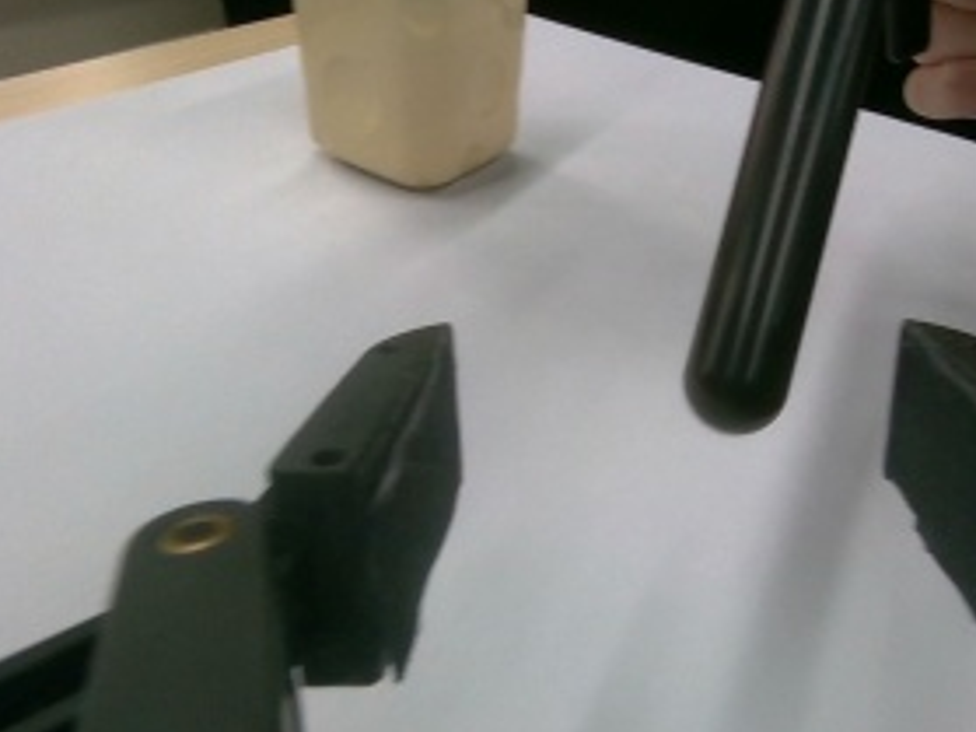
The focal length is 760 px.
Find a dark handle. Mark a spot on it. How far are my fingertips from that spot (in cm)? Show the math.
Where the fingertips would meet: at (667, 380), depth: about 11.4 cm
Dark handle: at (827, 47), depth: about 11.9 cm
Forward = object depth - fingertip depth = 11.9 - 11.4 = 0.5 cm
Right of the fingertips: about 2.6 cm
Down from the fingertips: about -5.2 cm
Total distance = sqrt(forward^2 + right^2 + down^2) = sqrt(0.5^2 + 2.6^2 + (-5.2)^2) = 5.8 cm
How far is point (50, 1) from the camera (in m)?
1.30
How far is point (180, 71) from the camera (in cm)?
46.3
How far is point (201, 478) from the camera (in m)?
0.21
